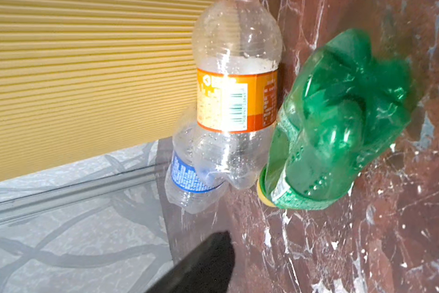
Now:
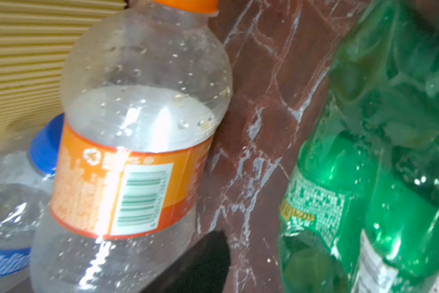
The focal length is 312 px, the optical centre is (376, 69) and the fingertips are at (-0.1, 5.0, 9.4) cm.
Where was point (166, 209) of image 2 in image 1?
[250, 117]
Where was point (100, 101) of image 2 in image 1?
[209, 51]
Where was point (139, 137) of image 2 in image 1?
[226, 66]
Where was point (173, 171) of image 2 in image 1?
[248, 89]
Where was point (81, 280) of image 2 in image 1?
[216, 162]
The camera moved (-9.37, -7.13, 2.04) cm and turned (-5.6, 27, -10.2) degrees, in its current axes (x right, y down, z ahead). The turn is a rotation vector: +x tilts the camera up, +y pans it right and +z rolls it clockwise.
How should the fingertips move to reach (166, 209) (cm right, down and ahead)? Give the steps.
Same point in image 1: (250, 117)
Lens distortion: small
With the camera's turn undone = (250, 117) rotated by (5.6, -27, 10.2) degrees = (13, 50)
Shift in y = 50 − 209 = -159 px
Pixels from centre = 50 − 69 = -19 px
Depth = (focal length × move down − pixels from centre × move ahead) ÷ shift = (312 × (-7.13) − (-19) × 2.04) ÷ (-159) = (-2224.56 − (-38.76)) ÷ (-159) = -2185.8 ÷ (-159) = 13.7 cm
Right of the camera ≈ -9.2 cm
Down from the camera ≈ 5.8 cm
From the fingertips = (right, down, depth) − fingertips = (-9.2, 5.8, 13.7) − (-0.1, 5.0, 9.4) = (-9.1, 0.8, 4.3) cm
Would closing now pinch that exact spot? no
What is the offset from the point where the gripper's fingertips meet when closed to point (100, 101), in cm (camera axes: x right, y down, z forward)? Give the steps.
Same point in image 1: (209, 51)
Lens distortion: small
With the camera's turn undone = (209, 51) rotated by (5.6, -27, 10.2) degrees = (-64, -63)
Shift in x = -64 − 100 = -164 px
Pixels from centre = -64 − 376 = -440 px
Depth = (focal length × move right − pixels from centre × move ahead) ÷ shift = (312 × (-9.37) − (-440) × 2.04) ÷ (-164) = (-2923.44 − (-897.6)) ÷ (-164) = -2025.84 ÷ (-164) = 12.4 cm
Right of the camera = (x − centre x) × depth ÷ focal length = (100 − 376) × 12.4 ÷ 312 = -11.0 cm
Down from the camera = (y − centre y) × depth ÷ focal length = (101 − 69) × 12.4 ÷ 312 = 1.3 cm
From the fingertips = (right, down, depth) − fingertips = (-11.0, 1.3, 12.4) − (-0.1, 5.0, 9.4) = (-10.9, -3.7, 3.0) cm
Would closing now pinch that exact spot? no
